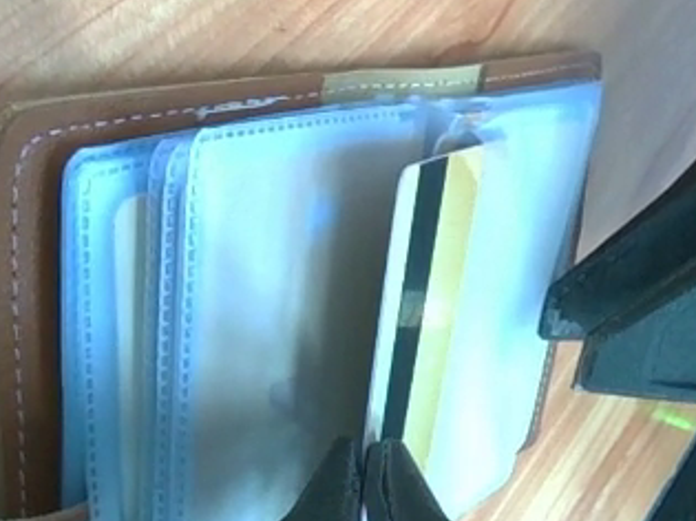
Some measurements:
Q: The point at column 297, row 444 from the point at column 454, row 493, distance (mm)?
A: 60 mm
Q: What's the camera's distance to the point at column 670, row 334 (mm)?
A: 191 mm
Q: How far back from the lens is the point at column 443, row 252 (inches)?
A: 6.6 in
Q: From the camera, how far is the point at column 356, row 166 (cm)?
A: 14.7 cm
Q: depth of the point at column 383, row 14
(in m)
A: 0.163 m
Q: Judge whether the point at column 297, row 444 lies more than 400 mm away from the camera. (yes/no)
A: No
